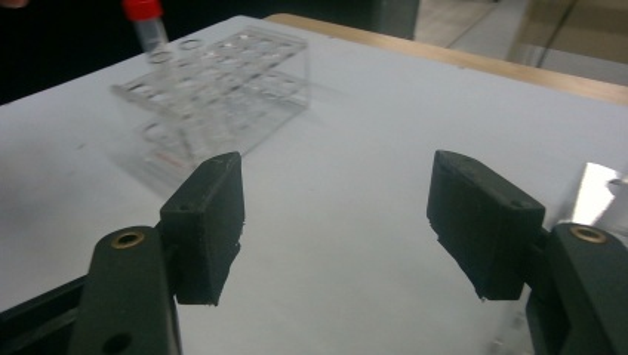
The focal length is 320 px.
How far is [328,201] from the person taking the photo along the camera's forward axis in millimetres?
252

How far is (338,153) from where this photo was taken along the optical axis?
29.4cm

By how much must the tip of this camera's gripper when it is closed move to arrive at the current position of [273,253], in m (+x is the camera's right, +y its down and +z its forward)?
(-0.036, 0.045, 0.107)

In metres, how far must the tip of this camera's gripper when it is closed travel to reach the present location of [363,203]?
0.140

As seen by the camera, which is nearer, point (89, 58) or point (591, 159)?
point (591, 159)

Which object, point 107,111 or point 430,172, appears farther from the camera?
point 107,111

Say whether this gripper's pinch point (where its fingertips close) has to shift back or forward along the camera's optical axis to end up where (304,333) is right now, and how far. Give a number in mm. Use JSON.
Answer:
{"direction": "forward", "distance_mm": 68}

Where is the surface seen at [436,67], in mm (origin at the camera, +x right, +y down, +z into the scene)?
(157, -142, 412)

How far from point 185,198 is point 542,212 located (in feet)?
0.263

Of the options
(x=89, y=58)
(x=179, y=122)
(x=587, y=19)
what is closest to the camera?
(x=179, y=122)

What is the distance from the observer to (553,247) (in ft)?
0.217

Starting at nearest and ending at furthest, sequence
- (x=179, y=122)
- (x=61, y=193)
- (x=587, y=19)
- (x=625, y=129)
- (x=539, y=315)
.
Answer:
(x=539, y=315) < (x=179, y=122) < (x=61, y=193) < (x=625, y=129) < (x=587, y=19)

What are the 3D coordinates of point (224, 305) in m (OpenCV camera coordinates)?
(-0.054, 0.077, 0.193)

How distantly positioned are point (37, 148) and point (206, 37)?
0.293m

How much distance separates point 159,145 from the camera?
10.19 inches

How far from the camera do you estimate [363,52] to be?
17.81 inches

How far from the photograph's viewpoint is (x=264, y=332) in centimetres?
18.2

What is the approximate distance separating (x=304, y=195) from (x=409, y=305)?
4.37 inches

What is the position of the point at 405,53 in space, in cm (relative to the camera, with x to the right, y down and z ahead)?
(12.6, -17.0, 44.2)

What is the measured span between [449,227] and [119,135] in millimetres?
336

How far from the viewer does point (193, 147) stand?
240mm

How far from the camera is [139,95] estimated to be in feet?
0.784

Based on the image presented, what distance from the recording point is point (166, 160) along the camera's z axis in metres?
0.267

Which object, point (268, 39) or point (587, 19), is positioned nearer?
point (268, 39)

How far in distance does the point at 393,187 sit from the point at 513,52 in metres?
1.478

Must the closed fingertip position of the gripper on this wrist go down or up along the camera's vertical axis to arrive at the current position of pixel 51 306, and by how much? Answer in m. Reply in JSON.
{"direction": "down", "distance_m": 0.018}

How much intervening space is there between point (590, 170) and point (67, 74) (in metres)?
0.745
